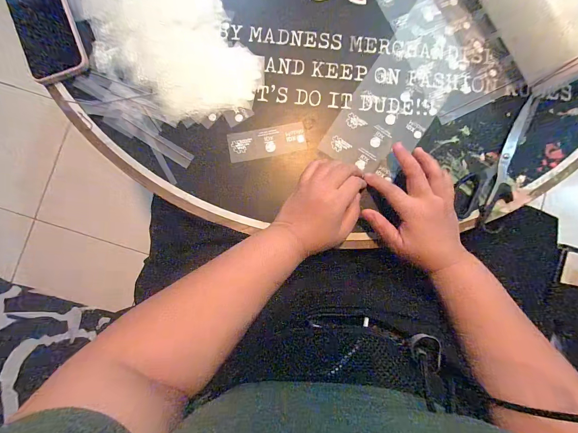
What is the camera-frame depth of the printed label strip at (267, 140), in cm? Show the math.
Opposite edges: (228, 149), (305, 136)
Actual span across the view ≈ 10.4 cm
Apparent span = √((305 − 228)² + (149 − 136)²) = 78 px
Focal length ≈ 280 px
Distance = focal length × actual span ÷ apparent span = 280 × 10.4 ÷ 78 = 37.3 cm
